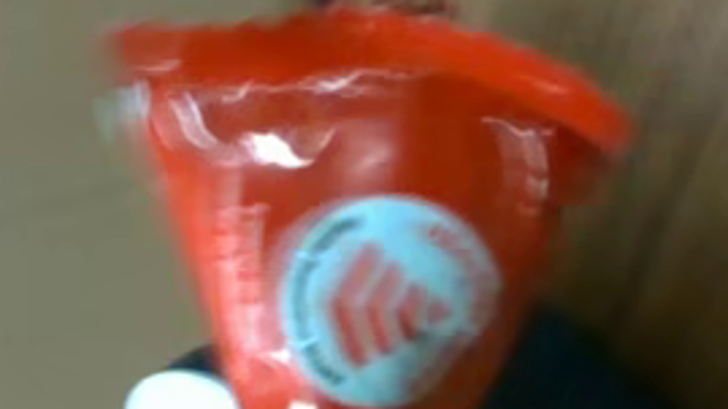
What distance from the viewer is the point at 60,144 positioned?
19.2cm

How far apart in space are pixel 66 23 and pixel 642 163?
11.9cm

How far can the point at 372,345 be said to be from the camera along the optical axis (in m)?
0.07

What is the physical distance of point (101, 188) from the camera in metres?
0.20

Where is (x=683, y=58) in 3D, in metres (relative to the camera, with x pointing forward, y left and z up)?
(0.163, -0.058, 0.027)

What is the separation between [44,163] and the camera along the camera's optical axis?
0.19 m

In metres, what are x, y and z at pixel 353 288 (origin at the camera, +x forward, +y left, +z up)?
(0.065, 0.001, -0.006)

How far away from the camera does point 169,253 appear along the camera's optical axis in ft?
0.76

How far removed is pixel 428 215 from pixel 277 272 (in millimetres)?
12

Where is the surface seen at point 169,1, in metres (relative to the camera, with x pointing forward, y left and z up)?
(0.189, 0.042, 0.044)

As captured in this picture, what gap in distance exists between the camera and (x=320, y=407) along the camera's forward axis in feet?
0.22

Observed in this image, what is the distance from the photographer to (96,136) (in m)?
0.20

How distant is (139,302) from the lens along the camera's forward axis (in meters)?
0.23

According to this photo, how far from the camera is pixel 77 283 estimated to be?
216 millimetres
